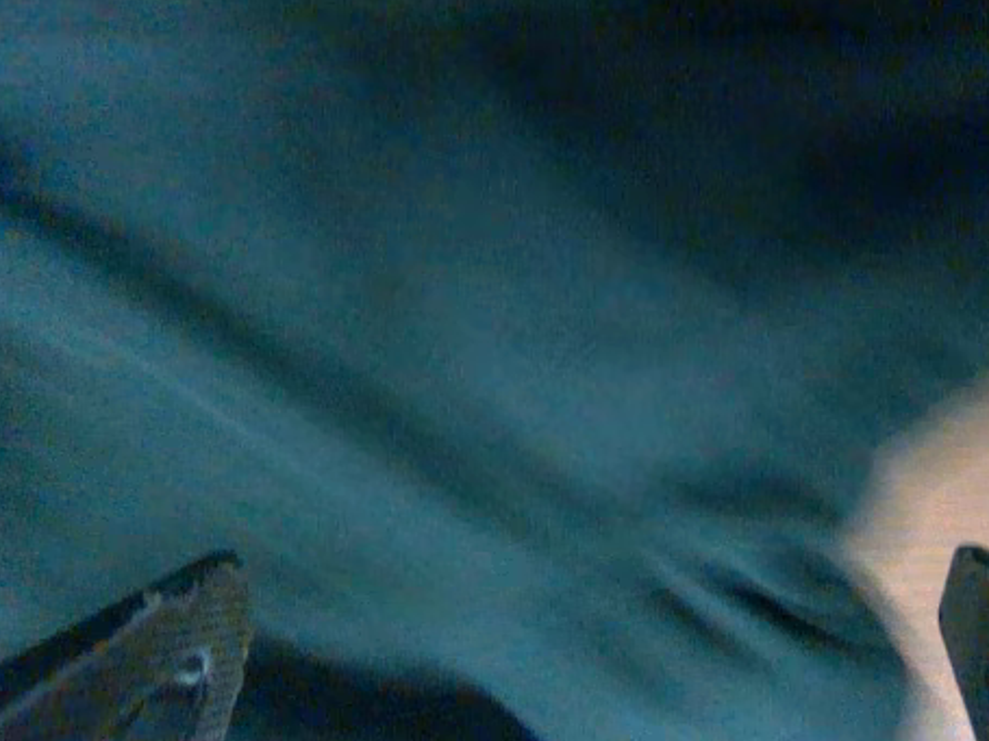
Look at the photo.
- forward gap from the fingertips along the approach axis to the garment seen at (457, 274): 7.9cm
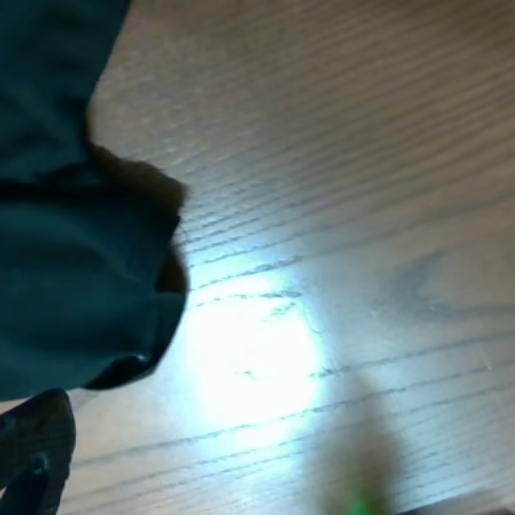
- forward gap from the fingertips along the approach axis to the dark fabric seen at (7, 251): 12.3cm
